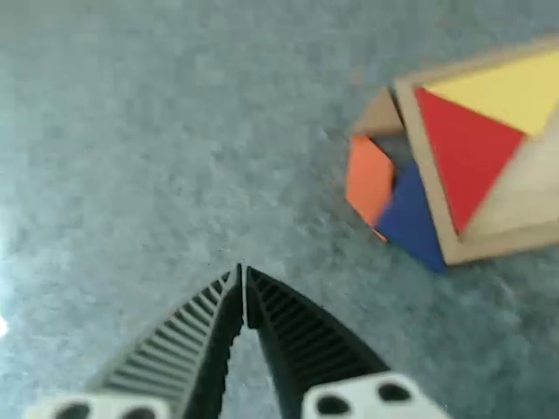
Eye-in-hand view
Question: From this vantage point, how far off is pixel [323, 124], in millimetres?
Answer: That's 226mm.

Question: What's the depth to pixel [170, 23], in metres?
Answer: 0.238m.

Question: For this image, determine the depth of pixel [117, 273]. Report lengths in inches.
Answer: 9.4in.

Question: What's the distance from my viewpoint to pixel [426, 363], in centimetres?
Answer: Estimated at 19.7cm.

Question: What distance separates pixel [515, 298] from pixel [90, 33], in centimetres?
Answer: 28.2cm

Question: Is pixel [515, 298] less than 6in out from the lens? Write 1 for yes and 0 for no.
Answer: 0

